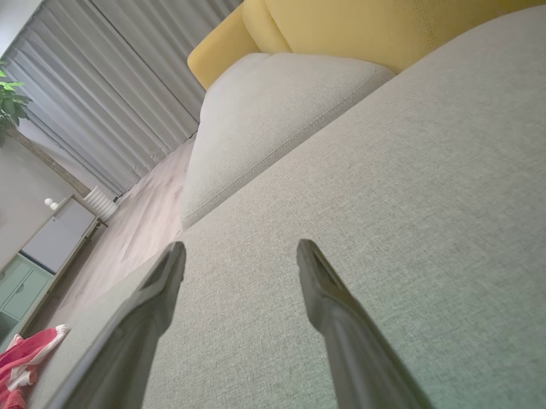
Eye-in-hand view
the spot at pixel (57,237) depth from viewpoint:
2.26 meters
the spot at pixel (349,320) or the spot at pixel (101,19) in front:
the spot at pixel (349,320)
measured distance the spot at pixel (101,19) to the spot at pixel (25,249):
2.64 meters
